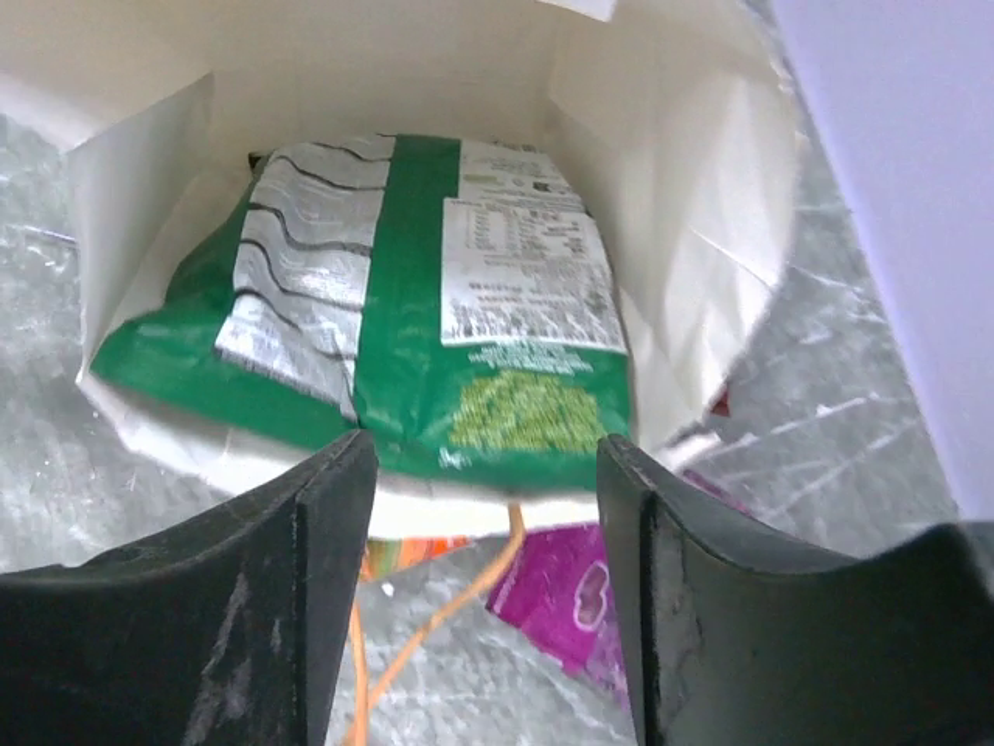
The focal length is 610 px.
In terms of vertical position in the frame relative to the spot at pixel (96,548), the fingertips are further up.
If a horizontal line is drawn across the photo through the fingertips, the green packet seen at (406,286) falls above it.
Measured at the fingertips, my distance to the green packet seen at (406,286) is 0.123 m.
